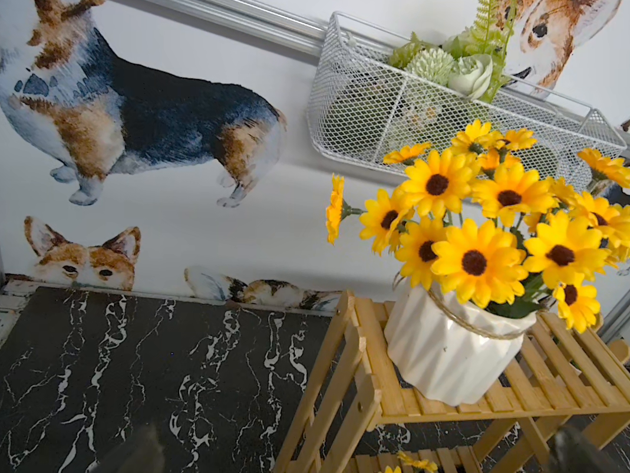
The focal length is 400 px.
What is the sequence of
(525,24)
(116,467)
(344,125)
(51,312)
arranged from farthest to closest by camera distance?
(51,312), (525,24), (344,125), (116,467)

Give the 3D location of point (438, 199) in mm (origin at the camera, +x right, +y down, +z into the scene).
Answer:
(65, -18, 199)

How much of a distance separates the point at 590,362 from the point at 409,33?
16.05 inches

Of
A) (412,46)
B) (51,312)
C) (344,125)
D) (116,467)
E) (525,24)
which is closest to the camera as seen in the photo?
(116,467)

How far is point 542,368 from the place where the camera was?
0.33m

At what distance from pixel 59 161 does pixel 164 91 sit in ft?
0.54

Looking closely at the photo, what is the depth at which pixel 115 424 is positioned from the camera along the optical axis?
0.50 metres

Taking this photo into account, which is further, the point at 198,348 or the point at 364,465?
the point at 198,348

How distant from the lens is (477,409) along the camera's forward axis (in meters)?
0.28

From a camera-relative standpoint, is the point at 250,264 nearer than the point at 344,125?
No

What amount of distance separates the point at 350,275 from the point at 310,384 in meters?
0.34

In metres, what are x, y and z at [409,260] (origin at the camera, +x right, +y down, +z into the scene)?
(0.055, 0.012, 0.221)

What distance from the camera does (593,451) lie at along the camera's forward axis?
0.257 feet

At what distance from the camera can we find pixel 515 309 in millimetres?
239

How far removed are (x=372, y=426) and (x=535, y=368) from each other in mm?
164

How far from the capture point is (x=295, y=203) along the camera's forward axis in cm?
61.4

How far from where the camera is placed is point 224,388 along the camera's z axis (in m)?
0.56

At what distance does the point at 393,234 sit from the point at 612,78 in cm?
56.4

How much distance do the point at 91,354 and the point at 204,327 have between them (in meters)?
0.14

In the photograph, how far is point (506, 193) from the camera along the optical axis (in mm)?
190

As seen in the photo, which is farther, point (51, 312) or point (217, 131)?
point (51, 312)

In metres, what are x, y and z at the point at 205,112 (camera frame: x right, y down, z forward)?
(-0.137, -0.150, 0.523)

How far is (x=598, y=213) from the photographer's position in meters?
0.20
